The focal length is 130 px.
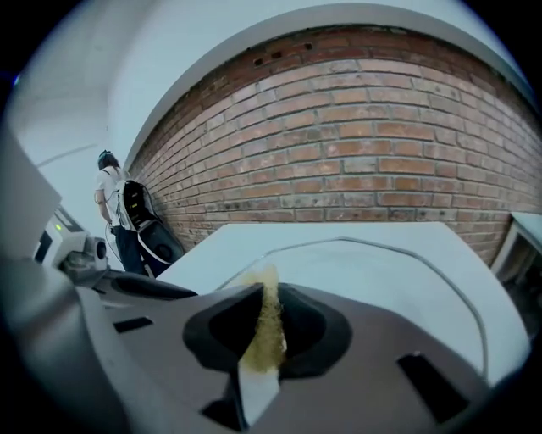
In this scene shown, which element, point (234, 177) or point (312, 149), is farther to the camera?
point (234, 177)

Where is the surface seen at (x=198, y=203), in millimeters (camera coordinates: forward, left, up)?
(728, 455, 93)

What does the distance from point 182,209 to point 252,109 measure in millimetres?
812

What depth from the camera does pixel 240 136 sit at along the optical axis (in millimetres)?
459

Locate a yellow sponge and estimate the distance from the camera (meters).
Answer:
[269,326], 0.087 meters

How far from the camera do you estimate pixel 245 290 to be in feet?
0.300

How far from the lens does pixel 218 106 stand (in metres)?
0.428

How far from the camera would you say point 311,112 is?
33.8cm

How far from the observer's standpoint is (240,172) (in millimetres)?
530

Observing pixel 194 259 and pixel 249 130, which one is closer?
pixel 194 259

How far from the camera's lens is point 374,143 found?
0.306m

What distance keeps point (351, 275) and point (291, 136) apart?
0.443m

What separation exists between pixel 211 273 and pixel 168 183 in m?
0.890

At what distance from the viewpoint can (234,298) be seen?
0.243 ft

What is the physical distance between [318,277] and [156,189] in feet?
4.480

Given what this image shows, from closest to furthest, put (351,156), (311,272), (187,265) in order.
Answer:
(311,272)
(187,265)
(351,156)

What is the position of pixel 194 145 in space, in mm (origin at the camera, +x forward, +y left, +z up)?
(560, 408, 387)

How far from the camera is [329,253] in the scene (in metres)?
0.267
